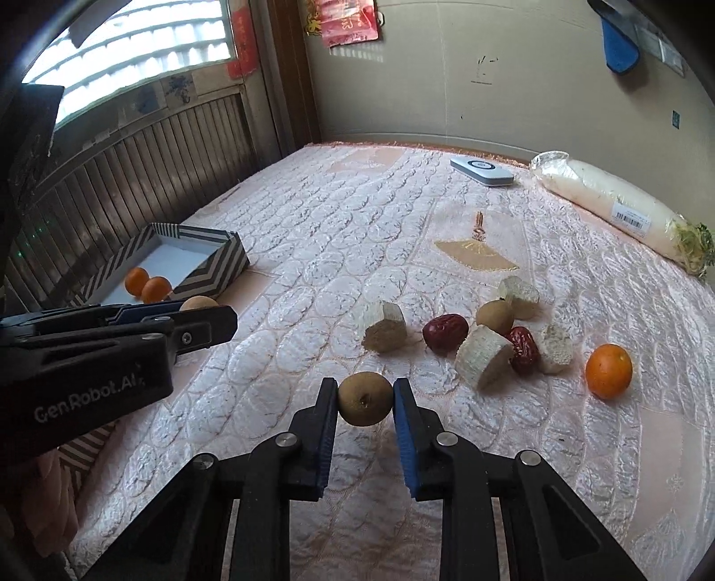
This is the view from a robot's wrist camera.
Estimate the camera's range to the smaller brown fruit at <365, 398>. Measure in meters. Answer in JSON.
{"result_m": 0.106}
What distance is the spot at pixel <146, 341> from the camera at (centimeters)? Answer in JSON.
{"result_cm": 5.7}
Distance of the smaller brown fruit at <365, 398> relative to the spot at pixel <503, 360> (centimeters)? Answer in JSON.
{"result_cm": 7.7}
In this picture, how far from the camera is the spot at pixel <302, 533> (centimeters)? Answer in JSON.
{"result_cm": 9.8}
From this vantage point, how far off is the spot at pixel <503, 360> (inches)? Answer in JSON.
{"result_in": 5.1}
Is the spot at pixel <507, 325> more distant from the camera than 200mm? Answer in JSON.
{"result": false}
